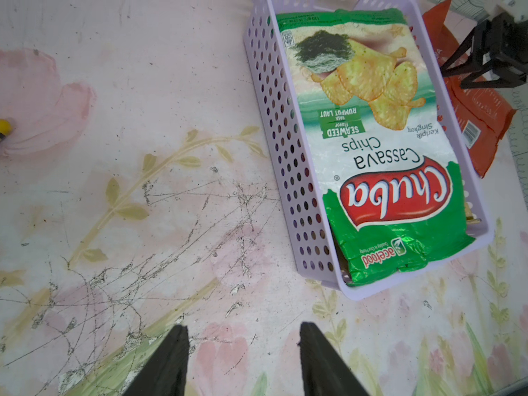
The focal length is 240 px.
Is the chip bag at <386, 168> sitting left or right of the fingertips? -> right
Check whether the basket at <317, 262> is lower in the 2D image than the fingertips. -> no
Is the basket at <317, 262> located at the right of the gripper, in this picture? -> yes
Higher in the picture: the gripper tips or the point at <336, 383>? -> the gripper tips
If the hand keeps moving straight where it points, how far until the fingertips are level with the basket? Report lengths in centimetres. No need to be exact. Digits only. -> 13
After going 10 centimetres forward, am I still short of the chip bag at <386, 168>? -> yes
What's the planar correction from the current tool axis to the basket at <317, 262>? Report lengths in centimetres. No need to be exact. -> right: 7, then down: 7
